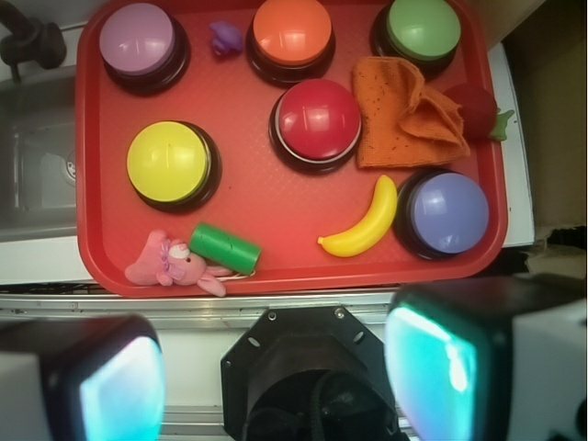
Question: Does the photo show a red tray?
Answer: yes

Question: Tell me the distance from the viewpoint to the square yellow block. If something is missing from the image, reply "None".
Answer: None

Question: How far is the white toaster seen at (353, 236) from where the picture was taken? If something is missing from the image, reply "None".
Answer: None

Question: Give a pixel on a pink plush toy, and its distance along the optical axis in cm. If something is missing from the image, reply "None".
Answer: (166, 263), 25.8 cm

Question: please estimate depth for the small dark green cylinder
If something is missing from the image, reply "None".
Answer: 25.5 cm

